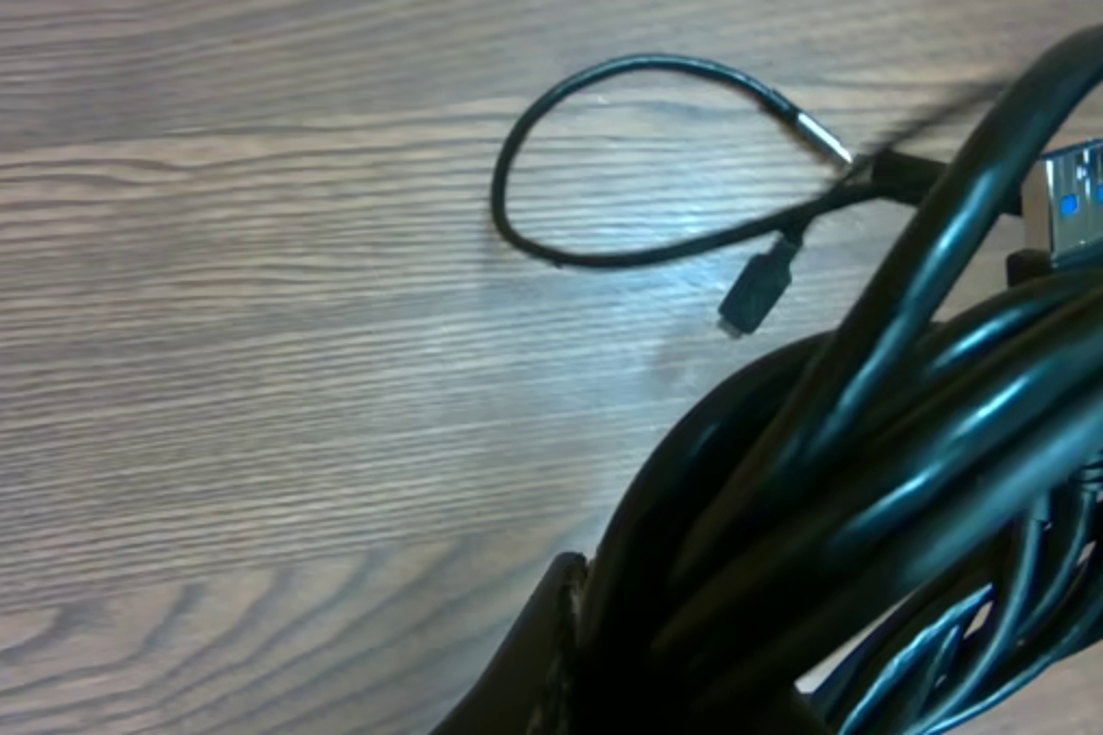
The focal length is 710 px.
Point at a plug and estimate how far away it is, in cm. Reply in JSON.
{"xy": [760, 288], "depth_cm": 28.2}
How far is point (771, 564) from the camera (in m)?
0.07
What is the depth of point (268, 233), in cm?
26.0
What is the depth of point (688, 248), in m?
0.28
